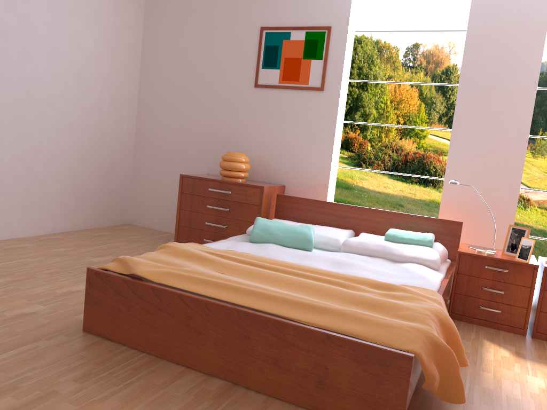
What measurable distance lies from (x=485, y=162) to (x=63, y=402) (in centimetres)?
306

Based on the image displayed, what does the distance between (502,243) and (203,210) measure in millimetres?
2322

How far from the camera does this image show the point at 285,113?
4.07m

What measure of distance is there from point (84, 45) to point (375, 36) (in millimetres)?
3342

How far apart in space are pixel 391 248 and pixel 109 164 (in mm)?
2850

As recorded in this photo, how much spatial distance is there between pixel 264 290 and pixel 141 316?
0.54 meters

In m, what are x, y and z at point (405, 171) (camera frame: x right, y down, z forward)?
(1.58, -0.41, 5.69)

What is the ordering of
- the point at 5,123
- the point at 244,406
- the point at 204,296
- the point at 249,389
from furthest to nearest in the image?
the point at 5,123
the point at 204,296
the point at 249,389
the point at 244,406

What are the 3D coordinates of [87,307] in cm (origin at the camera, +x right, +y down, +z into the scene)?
(-83, 46, 212)

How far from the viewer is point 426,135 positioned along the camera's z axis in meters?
5.58

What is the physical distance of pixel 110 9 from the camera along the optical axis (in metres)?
4.25

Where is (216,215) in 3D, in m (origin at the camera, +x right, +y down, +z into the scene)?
(-0.47, 0.09, 3.94)

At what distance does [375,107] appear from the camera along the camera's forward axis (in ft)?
18.9

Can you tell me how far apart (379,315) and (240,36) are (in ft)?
10.3

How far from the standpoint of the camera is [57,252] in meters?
3.45

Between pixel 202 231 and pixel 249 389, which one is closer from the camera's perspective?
pixel 249 389

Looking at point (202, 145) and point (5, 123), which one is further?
point (202, 145)

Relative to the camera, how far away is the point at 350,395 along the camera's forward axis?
5.32ft

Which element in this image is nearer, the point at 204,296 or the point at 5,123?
the point at 204,296

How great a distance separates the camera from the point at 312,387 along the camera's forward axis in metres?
1.68

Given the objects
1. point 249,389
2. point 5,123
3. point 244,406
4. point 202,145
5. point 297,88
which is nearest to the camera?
point 244,406

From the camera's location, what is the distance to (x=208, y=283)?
78.1 inches

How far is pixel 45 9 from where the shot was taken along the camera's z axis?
3669 mm
